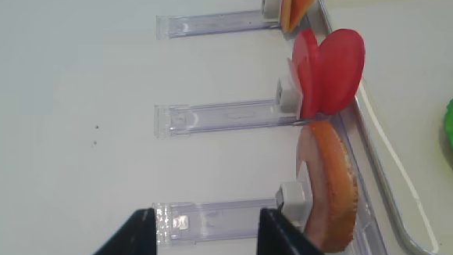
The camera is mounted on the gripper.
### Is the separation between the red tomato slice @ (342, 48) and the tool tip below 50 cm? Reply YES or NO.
YES

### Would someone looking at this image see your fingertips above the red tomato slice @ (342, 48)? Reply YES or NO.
NO

